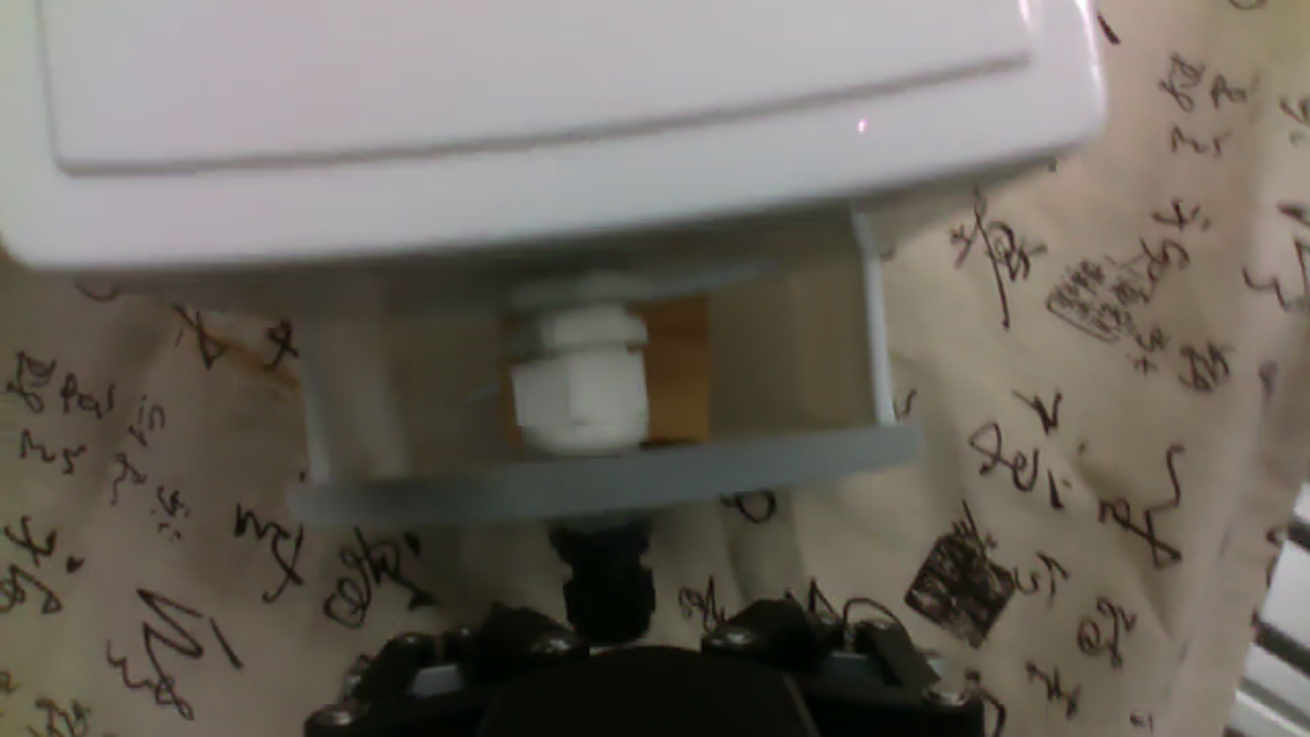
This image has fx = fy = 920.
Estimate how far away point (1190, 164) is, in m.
0.343
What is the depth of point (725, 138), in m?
0.141
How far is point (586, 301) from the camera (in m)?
0.169
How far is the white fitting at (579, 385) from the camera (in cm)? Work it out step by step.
Real size ≈ 2.7 cm
Endpoints: (577, 308), (582, 453)
Size in the image = √((582 − 577)² + (453 − 308)²) = 145 px
Distance = focal length × real size ÷ size in the image = 920 × 2.7 ÷ 145 = 17.1 cm
